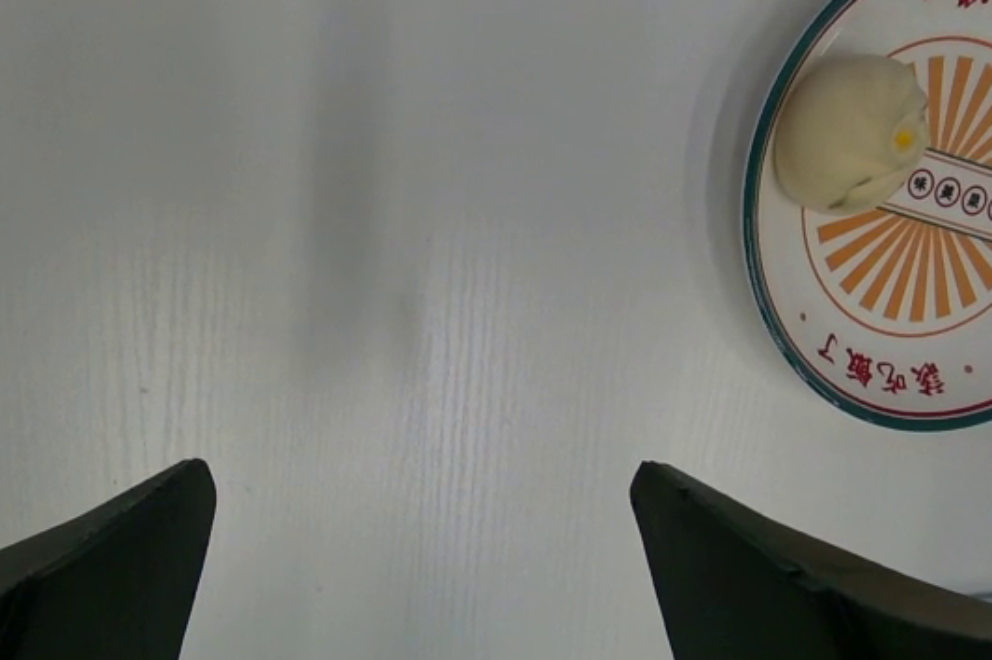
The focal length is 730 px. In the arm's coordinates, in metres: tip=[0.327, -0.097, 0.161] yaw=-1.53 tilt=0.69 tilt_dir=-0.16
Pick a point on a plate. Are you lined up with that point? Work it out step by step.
Plate: pixel (895, 306)
Spot straight below the gripper: (373, 367)
Offset right in the picture ~ 0.230 m
Offset up in the picture ~ 0.025 m
Picture right, in the arm's axes = (cos(yaw), sin(yaw)) = (cos(-1.53), sin(-1.53)) = (0.041, -0.999)
Picture up, in the arm's axes = (-sin(yaw), cos(yaw)) = (0.999, 0.041)
Move = offset right * picture right + offset up * picture up = 0.230 * (0.041, -0.999) + 0.025 * (0.999, 0.041) = (0.034, -0.229) m
Goal = tip + move = (0.327, -0.097) + (0.034, -0.229) = (0.361, -0.326) m
Distance to move = sqrt(0.034**2 + (-0.229)**2) = 0.232 m
Lined up (within 0.02 m)? 0.232 >= 0.02, so no
